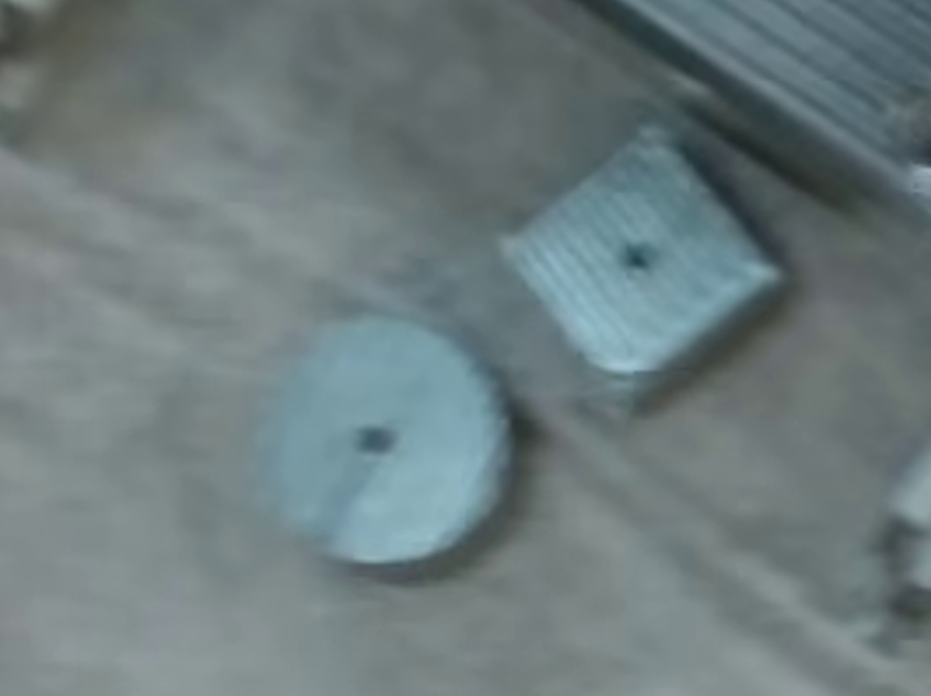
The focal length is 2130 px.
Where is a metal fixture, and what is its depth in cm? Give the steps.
Position in the image: (386, 452)
Edge pixels: (318, 546), (460, 347)
Apparent size = √((460 − 318)² + (546 − 347)²) = 244 px
True size ≈ 4.8 cm
Distance from the camera = focal length × true size ÷ apparent size = 2130 × 4.8 ÷ 244 = 41.9 cm
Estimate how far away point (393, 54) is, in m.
0.450
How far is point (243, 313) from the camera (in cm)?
44.9
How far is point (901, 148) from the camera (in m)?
0.375
